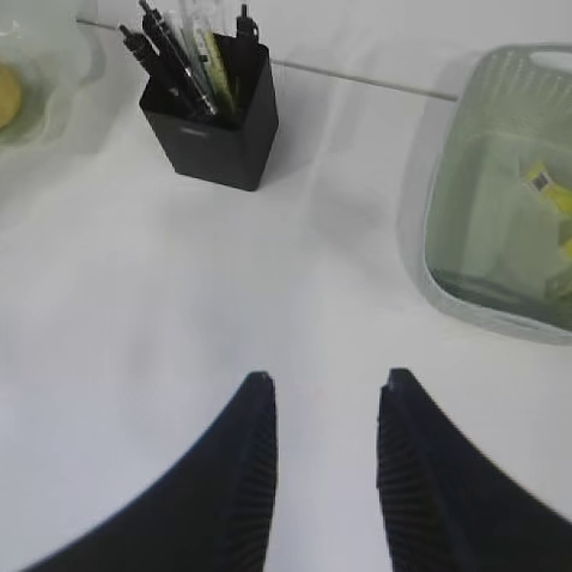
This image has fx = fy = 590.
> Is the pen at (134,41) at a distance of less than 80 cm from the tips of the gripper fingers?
Yes.
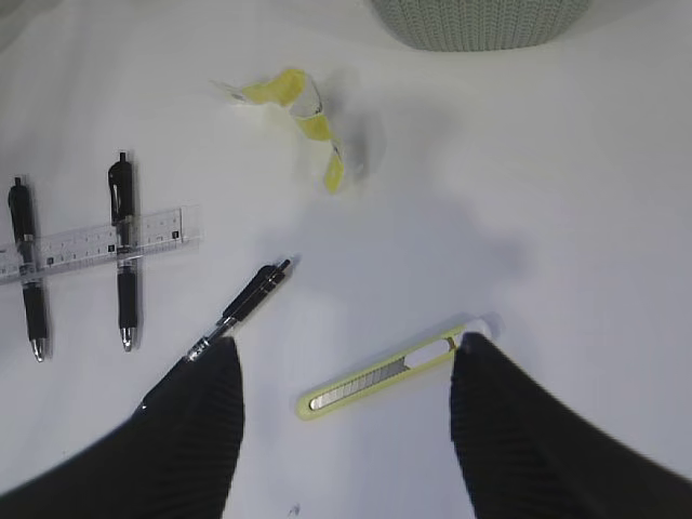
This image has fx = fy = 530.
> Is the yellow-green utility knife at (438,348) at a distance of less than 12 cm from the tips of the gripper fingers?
No.
